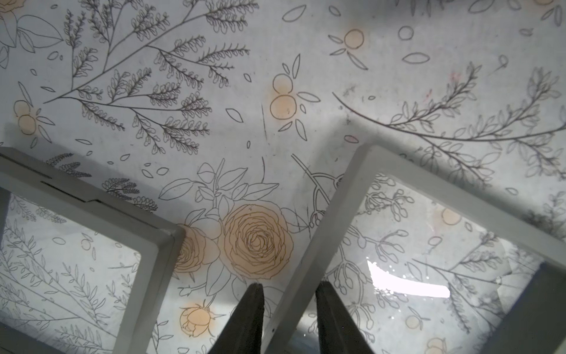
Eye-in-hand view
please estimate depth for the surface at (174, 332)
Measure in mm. 113 mm.
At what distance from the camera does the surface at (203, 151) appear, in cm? 10.0 cm.
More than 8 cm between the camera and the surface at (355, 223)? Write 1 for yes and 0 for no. 1
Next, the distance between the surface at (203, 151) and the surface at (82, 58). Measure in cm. 7.7 cm.
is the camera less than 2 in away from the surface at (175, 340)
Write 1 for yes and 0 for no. 0
